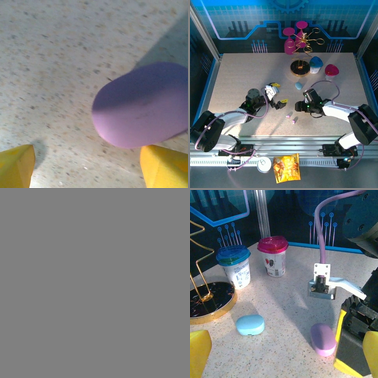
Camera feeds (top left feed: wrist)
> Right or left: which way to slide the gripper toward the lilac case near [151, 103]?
right
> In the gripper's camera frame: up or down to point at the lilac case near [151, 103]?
up
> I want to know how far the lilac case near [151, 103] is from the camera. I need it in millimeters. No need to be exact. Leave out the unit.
76
